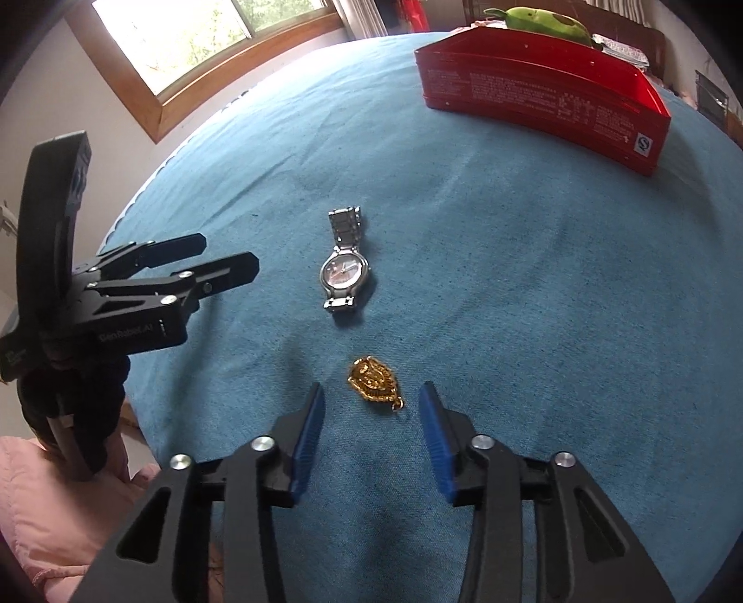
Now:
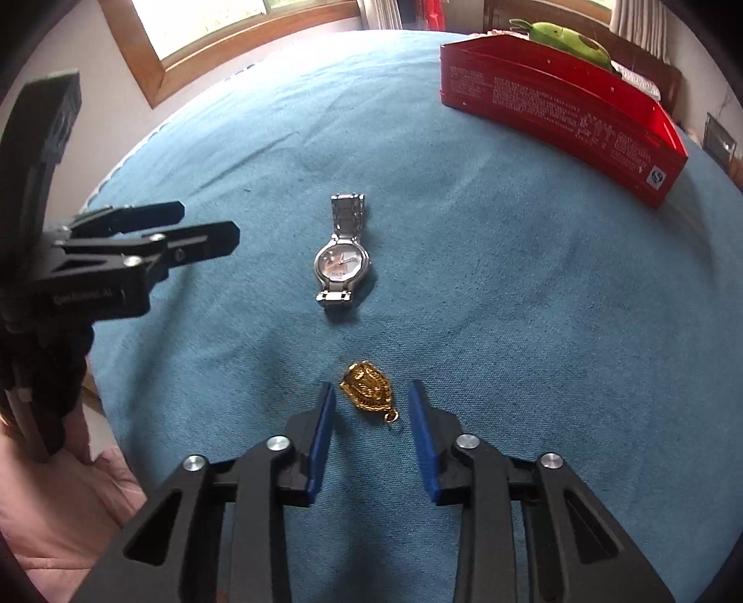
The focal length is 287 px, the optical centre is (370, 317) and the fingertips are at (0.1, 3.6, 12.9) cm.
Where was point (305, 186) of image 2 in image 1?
[306, 204]
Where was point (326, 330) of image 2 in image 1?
[335, 333]
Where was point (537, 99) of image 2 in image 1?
[513, 88]
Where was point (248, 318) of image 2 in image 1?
[265, 330]
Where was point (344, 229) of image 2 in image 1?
[344, 240]
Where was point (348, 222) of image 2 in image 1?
[347, 233]
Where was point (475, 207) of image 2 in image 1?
[463, 203]
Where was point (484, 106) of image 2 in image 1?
[465, 102]
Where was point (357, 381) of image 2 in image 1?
[363, 374]
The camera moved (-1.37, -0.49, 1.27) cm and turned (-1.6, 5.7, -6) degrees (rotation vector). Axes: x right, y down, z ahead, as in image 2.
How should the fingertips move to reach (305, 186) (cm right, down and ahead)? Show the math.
Same point in image 1: (306, 204)
Lens distortion: too large to triangulate
Estimated depth: about 19.2 cm
Right of the camera: about -4.8 cm
Down from the camera: about -9.7 cm
Offset = (right, down, depth) - fingertips = (-4.8, -9.7, 19.2) - (0.1, 3.6, 12.9) = (-4.9, -13.3, 6.3) cm
Between the fingers? no
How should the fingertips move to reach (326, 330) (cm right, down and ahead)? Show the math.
Same point in image 1: (335, 333)
Lens distortion: small
Corrected for the turn = (335, 333) rotated by (1.6, -5.7, 6) degrees = (305, 320)
Disparity in x = 305 - 326 = -21 px
Pixels from centre = 305 - 370 = -65 px
Depth = (focal length * move right - pixels from centre * move ahead) / disparity = (287 * (-1.37) - (-65) * 1.27) / (-21) = (-393.19 - (-82.55)) / (-21) = -310.64 / (-21) = 14.8 cm
Right of the camera = (x - centre x) * depth / focal length = (326 - 370) * 14.8 / 287 = -2.3 cm
Down from the camera = (y - centre y) * depth / focal length = (330 - 317) * 14.8 / 287 = 0.7 cm
Offset = (right, down, depth) - fingertips = (-2.3, 0.7, 14.8) - (0.1, 3.6, 12.9) = (-2.4, -2.9, 1.9) cm
Between the fingers? no
